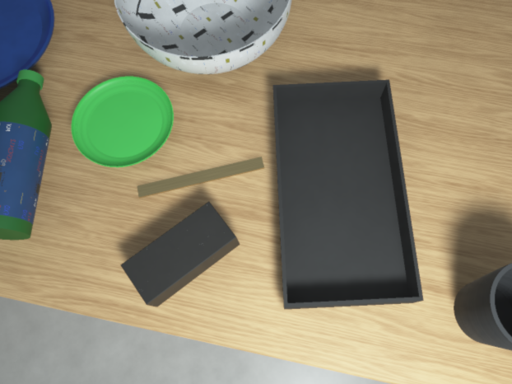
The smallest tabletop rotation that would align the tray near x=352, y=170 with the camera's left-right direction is 88°.
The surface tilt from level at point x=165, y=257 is 0°.
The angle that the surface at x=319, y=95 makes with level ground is 90°.
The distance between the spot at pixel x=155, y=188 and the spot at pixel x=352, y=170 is 0.260 metres.
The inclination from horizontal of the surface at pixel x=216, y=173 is 1°.
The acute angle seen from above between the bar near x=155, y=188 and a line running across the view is 13°.
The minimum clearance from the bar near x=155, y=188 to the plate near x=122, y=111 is 0.028 metres.
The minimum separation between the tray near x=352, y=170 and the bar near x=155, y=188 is 0.016 metres.
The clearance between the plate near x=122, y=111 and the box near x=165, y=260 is 0.110 metres.
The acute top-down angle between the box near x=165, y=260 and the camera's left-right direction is 37°.
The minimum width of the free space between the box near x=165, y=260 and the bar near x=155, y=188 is 0.042 metres.
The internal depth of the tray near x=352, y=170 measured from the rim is 0.037 metres.
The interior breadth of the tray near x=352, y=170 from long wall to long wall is 0.146 metres.
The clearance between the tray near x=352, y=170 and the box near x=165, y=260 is 0.051 metres.
